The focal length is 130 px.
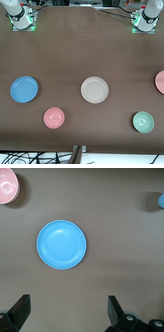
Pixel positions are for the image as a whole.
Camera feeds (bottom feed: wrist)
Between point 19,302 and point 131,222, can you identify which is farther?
point 131,222

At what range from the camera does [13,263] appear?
56.3cm

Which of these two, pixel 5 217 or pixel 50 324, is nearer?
pixel 5 217

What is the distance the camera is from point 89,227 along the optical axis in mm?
541

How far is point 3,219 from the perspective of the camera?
0.536m

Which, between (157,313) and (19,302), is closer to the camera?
(19,302)

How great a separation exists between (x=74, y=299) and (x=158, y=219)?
1.604 feet

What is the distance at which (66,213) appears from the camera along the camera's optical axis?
0.533 metres

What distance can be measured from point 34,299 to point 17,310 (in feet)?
1.721

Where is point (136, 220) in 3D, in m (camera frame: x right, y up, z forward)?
(0.220, 0.118, 0.537)

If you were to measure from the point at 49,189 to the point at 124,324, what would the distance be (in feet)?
1.766

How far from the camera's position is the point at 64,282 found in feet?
1.889

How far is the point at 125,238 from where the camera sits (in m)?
0.547

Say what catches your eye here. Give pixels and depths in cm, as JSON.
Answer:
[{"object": "blue plate", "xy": [61, 244], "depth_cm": 54.6}]

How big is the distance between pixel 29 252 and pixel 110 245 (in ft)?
1.118

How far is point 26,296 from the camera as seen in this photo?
14.0 cm

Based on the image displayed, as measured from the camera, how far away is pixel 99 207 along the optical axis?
530 millimetres

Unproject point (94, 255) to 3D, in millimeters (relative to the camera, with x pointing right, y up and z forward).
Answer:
(52, -22, 558)
